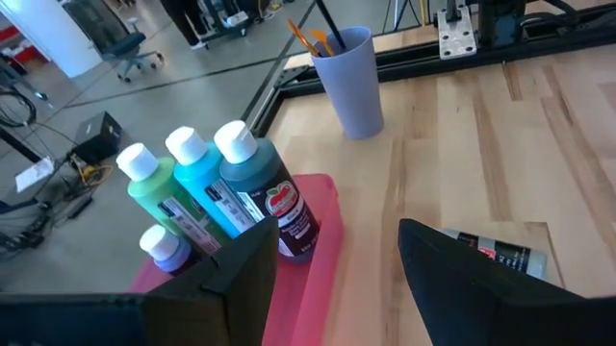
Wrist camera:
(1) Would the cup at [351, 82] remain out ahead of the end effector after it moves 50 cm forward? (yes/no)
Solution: No
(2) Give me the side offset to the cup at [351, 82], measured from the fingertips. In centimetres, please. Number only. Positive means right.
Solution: 3.8
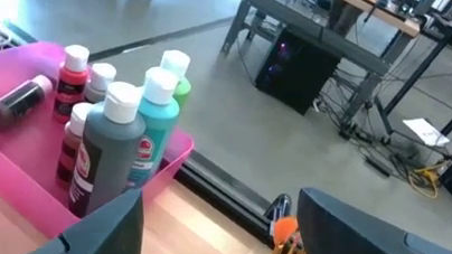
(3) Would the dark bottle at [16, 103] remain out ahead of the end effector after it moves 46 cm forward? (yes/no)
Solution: No
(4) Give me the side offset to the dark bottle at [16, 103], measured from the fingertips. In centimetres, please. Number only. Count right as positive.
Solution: -22.4
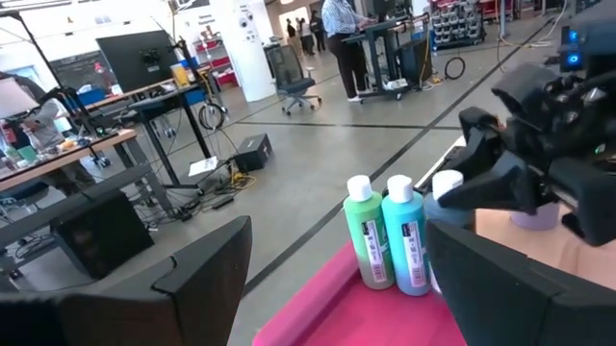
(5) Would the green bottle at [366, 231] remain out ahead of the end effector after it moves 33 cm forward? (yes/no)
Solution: No
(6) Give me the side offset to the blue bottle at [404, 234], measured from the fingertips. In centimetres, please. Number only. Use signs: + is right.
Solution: 9.7
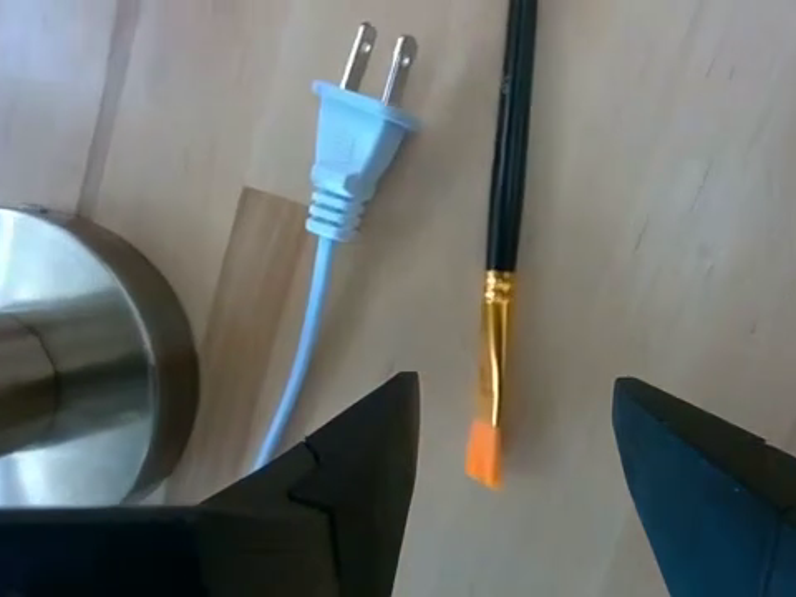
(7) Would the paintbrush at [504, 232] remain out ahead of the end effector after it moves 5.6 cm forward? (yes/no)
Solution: No
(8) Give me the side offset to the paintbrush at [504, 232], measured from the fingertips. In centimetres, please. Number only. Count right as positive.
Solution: -0.1
